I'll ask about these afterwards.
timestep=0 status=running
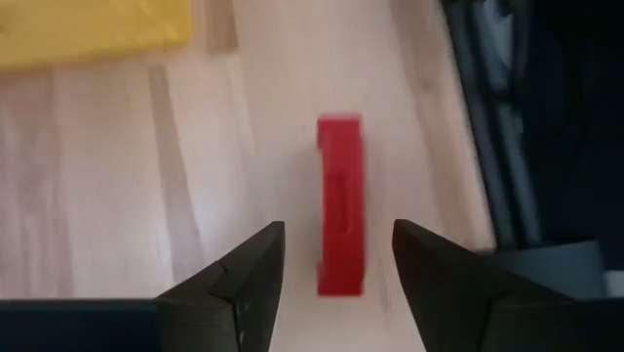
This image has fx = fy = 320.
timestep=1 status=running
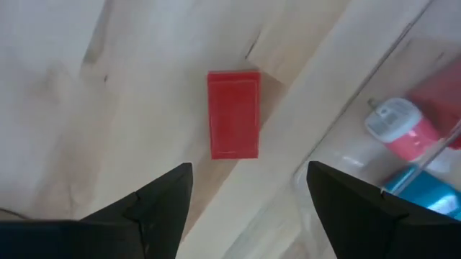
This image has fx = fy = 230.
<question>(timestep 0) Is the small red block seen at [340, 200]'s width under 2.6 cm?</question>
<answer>Yep</answer>
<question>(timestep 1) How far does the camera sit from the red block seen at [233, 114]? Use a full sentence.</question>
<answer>The estimated depth of the red block seen at [233, 114] from the camera is 16.5 cm.</answer>
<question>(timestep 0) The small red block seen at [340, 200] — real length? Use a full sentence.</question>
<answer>The actual length of the small red block seen at [340, 200] is close to 6.5 cm.</answer>
